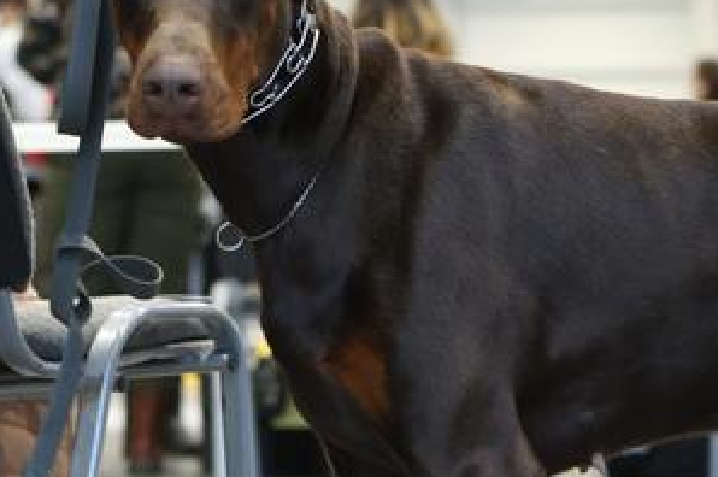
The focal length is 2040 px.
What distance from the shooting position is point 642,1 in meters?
17.8

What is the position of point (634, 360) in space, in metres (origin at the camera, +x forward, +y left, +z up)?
(2.20, -0.30, -0.13)

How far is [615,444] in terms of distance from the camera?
2238 mm

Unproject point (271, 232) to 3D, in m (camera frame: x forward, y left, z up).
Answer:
(2.09, 0.09, 0.01)

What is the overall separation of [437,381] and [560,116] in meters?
0.38

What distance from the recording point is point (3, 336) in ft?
8.01

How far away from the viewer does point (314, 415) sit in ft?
6.97

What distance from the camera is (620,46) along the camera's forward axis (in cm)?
1779

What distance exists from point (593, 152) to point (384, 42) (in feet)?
0.85

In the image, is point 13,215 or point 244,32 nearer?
point 244,32

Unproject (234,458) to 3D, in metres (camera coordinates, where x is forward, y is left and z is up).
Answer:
(2.82, 0.17, -0.30)

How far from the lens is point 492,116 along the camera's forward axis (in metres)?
2.19

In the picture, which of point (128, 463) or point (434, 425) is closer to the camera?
point (434, 425)

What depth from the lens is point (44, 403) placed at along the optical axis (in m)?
2.88

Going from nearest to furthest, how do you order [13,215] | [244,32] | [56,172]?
[244,32] → [13,215] → [56,172]

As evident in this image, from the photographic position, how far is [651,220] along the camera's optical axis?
7.24 ft

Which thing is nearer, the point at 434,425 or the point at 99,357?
the point at 434,425

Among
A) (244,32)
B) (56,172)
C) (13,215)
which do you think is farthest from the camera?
(56,172)

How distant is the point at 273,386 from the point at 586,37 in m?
11.3

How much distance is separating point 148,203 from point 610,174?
4841 mm

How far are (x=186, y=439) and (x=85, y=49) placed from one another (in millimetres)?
6171

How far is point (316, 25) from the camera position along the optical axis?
2.09 metres

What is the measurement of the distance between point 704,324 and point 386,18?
4398 mm
